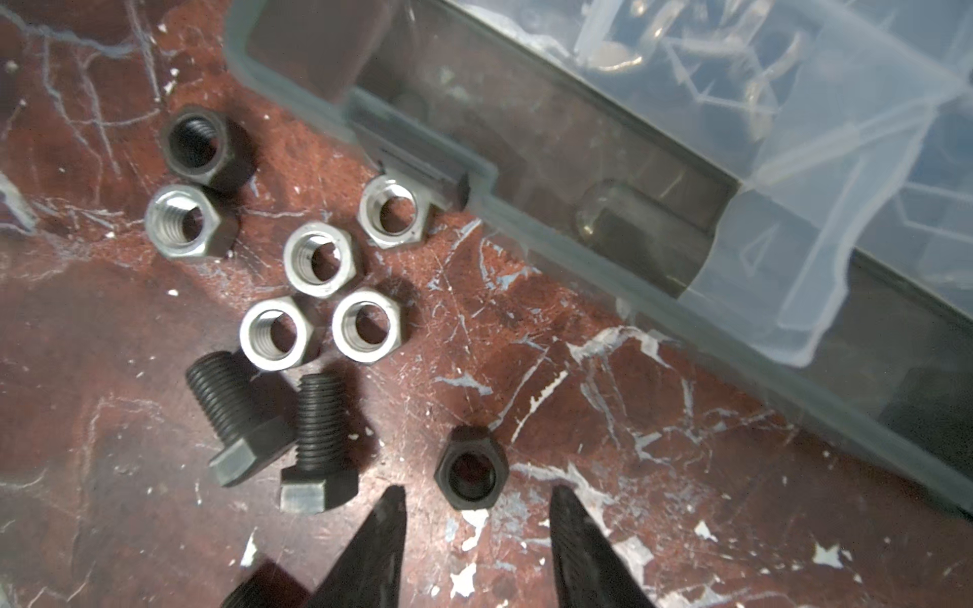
Query: If a cloth is pulled across the picture starting from the left edge, which gets covered first: the dark nut at pixel 471,476 or the shiny silver nut at pixel 174,203?
Result: The shiny silver nut
Query: Is the list [the dark nut at pixel 471,476, the shiny silver nut at pixel 174,203] already sorted by image x from smallest to largest, with x growing rightward?
Result: No
Query: Which side of the gripper, from the camera's view, would an incorrect description put the black screw at pixel 255,433 on, right or left?
Result: Right
Query: If this photo were mirrored horizontally, on which side of the black screw at pixel 255,433 would the gripper appear, left or right?
Result: Left
